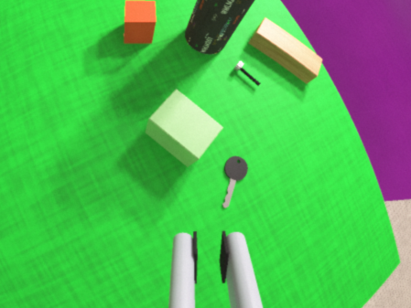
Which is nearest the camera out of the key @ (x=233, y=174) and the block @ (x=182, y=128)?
the block
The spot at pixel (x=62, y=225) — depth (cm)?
23.0 centimeters
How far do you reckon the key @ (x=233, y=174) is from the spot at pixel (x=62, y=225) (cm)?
18.7 centimeters
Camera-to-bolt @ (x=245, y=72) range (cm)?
31.1 centimeters
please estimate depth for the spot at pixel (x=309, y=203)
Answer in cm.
31.3 centimeters
